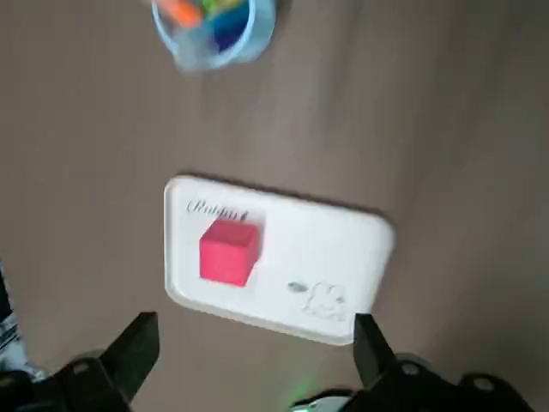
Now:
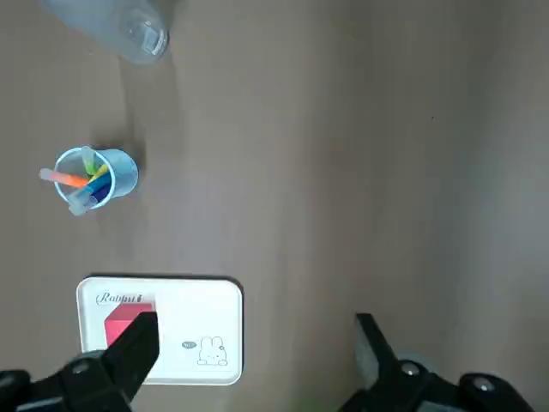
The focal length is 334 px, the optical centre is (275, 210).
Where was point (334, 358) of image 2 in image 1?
[495, 348]
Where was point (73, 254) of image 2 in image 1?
[163, 140]
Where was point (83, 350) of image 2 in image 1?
[165, 265]
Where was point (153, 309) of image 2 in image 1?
[260, 234]
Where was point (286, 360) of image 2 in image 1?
[424, 335]
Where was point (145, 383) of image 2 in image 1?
[233, 317]
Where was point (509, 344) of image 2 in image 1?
out of view
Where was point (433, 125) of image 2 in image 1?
out of view
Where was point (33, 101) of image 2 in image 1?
out of view
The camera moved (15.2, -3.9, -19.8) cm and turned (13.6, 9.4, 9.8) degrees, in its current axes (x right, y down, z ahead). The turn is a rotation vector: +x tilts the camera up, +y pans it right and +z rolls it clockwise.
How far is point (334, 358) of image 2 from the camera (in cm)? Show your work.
Same point in image 1: (495, 348)
Lens distortion: small
With the camera's turn undone = (495, 348) rotated by (-13.6, -9.4, -9.8) degrees = (470, 394)
Shift in x = 470 - 334 = 136 px
Pixels from centre = 470 - 275 = 195 px
Depth = (focal length · move right - pixels from centre · move ahead) / shift = (334 · 15.2 - 195 · (-19.8)) / 136 = (5076.8 - (-3861)) / 136 = 8937.8 / 136 = 65.7 cm
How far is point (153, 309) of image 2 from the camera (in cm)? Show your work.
Same point in image 1: (260, 234)
Lens distortion: small
With the camera's turn undone = (260, 234) rotated by (-13.6, -9.4, -9.8) degrees = (214, 325)
Shift in x = 214 - 153 = 61 px
Pixels from centre = 214 - 275 = -61 px
Depth = (focal length · move right - pixels from centre · move ahead) / shift = (334 · 15.2 - (-61) · (-19.8)) / 61 = (5076.8 - 1207.8) / 61 = 3869 / 61 = 63.4 cm
